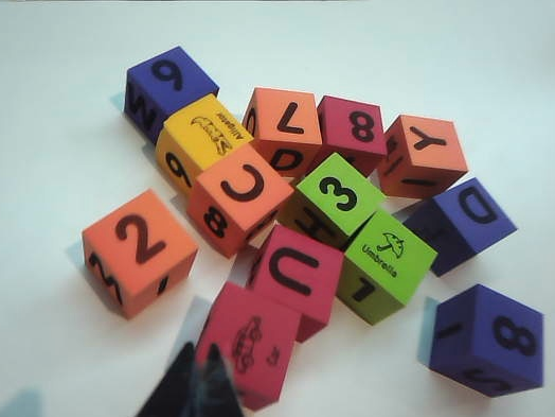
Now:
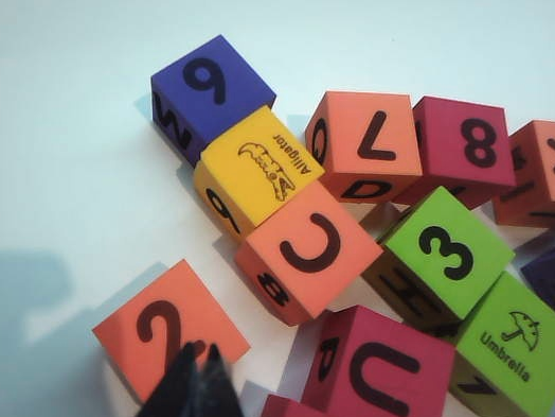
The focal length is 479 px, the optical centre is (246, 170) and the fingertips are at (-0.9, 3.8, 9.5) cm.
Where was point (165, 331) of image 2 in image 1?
[136, 234]
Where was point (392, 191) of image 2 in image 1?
[304, 162]
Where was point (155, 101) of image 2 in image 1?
[128, 92]
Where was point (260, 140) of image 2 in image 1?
[207, 115]
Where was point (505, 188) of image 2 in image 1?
[380, 158]
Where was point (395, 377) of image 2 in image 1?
[301, 269]
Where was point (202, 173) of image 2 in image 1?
[164, 138]
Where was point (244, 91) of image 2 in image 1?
[196, 83]
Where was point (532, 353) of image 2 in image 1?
[398, 260]
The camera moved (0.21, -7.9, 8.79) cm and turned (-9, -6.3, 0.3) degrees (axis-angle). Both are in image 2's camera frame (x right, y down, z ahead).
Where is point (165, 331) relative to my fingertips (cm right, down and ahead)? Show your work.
In image 1: (136, 234)
Lens distortion: small
Without the rotation = (136, 234) rotated by (9, 6.3, -0.3) degrees = (191, 158)
Disparity in y = 158 - 331 = -173 px
Pixels from centre = 158 - 170 = -12 px
Depth = (focal length · move down - pixels from centre · move ahead) / disparity = (479 · (-7.9) - (-12) · 8.79) / (-173) = (-3784.1 - (-105.48)) / (-173) = -3678.62 / (-173) = 21.3 cm
Right of the camera = (x - centre x) · depth / focal length = (165 - 246) · 21.3 / 479 = -3.6 cm
Down from the camera = (y - centre y) · depth / focal length = (331 - 170) · 21.3 / 479 = 7.2 cm
Offset = (right, down, depth) - fingertips = (-3.6, 7.2, 21.3) - (-0.9, 3.8, 9.5) = (-2.7, 3.4, 11.8) cm
If I closed now, would that point be between the fingertips? no
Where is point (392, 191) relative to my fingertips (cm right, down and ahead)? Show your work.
In image 1: (304, 162)
Lens distortion: small
Without the rotation = (304, 162) rotated by (9, 6.3, -0.3) degrees = (360, 84)
Disparity in y = 84 - 191 = -107 px
Pixels from centre = 84 - 170 = -86 px
Depth = (focal length · move down - pixels from centre · move ahead) / disparity = (479 · (-7.9) - (-86) · 8.79) / (-107) = (-3784.1 - (-755.94)) / (-107) = -3028.16 / (-107) = 28.3 cm
Right of the camera = (x - centre x) · depth / focal length = (392 - 246) · 28.3 / 479 = 8.6 cm
Down from the camera = (y - centre y) · depth / focal length = (191 - 170) · 28.3 / 479 = 1.2 cm
Offset = (right, down, depth) - fingertips = (8.6, 1.2, 28.3) - (-0.9, 3.8, 9.5) = (9.5, -2.6, 18.8) cm
If I closed now, would that point be between the fingertips? no
